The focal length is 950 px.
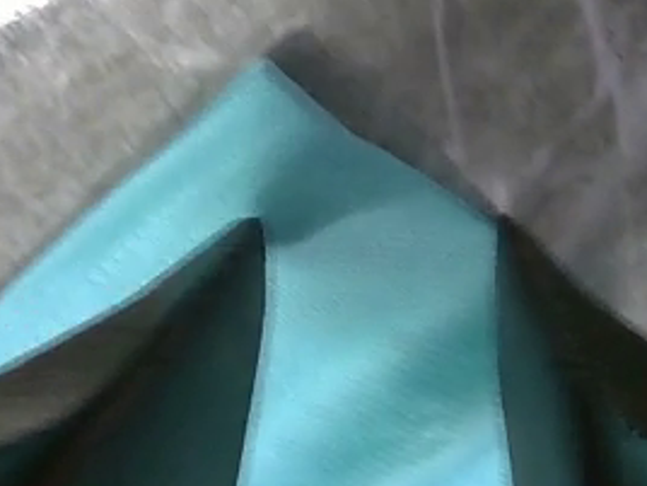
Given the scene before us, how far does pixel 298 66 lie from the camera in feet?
0.466

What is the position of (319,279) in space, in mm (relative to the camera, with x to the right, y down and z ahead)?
(0, 6, 161)

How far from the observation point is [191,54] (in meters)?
0.144

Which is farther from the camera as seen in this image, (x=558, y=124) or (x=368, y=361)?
(x=368, y=361)

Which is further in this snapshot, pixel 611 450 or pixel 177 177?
pixel 177 177

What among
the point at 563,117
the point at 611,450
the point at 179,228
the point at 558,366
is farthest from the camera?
the point at 179,228

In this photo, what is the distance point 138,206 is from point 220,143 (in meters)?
0.019

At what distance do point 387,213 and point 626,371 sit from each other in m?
0.069

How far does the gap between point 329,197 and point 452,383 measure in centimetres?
4.0

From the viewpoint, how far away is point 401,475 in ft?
0.583

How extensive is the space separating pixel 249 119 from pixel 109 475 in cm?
8.0

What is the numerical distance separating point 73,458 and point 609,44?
9.5cm

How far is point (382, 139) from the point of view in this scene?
0.479 feet

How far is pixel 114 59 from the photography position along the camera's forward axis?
147 millimetres

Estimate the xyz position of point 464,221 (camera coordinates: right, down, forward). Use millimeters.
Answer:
(23, -4, 151)

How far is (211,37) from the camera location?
0.142 meters

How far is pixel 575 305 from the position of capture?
107 mm

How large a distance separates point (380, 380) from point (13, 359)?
2.70 inches

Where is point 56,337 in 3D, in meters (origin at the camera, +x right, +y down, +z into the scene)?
(-0.048, 0.016, 0.179)

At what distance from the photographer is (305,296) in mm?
164

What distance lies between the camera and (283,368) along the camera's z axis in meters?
0.172

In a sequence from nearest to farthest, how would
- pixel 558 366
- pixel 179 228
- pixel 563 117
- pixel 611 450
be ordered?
pixel 611 450 < pixel 558 366 < pixel 563 117 < pixel 179 228

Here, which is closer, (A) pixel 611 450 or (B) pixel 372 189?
(A) pixel 611 450
